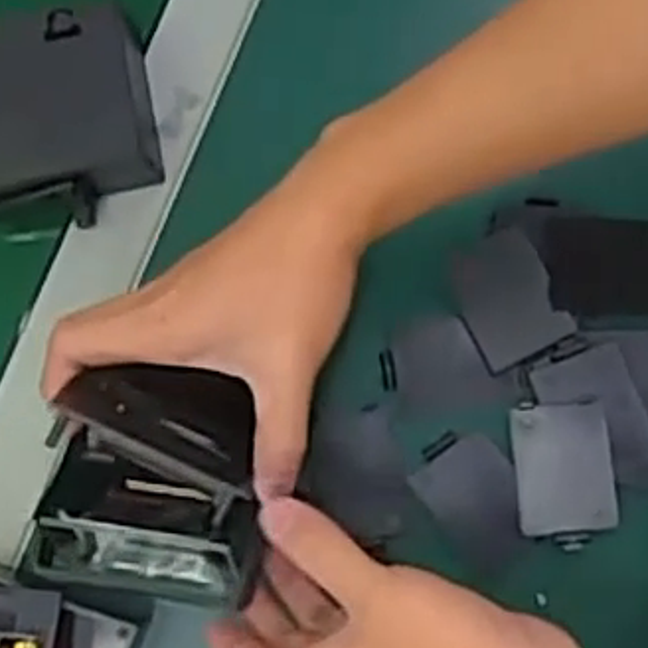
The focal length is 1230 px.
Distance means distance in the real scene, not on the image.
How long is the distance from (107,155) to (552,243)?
21.5 centimetres

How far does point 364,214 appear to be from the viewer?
46.3 cm

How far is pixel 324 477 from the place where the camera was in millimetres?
584

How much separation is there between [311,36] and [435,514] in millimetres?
243

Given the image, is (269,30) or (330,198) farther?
(269,30)

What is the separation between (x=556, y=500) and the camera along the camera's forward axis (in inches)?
22.71

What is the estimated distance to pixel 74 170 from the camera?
58.0 centimetres

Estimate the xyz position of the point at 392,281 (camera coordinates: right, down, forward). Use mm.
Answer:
(33, -20, 590)

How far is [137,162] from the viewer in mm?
589

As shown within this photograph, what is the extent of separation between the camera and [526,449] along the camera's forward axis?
0.583 m

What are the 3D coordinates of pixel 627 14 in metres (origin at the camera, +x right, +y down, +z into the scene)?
(0.103, -0.105, 0.409)

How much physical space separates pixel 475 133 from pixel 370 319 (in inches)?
6.56

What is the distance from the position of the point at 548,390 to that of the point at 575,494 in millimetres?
51

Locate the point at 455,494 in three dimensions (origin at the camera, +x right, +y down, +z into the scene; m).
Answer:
(0.062, 0.081, 0.582)

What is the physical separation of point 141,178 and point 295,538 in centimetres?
21.4

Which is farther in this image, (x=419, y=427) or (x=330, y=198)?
(x=419, y=427)

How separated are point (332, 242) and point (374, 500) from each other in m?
0.163

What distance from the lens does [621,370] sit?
0.583m

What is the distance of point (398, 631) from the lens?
0.446 meters

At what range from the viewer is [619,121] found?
43.4 cm

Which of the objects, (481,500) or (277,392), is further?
(481,500)
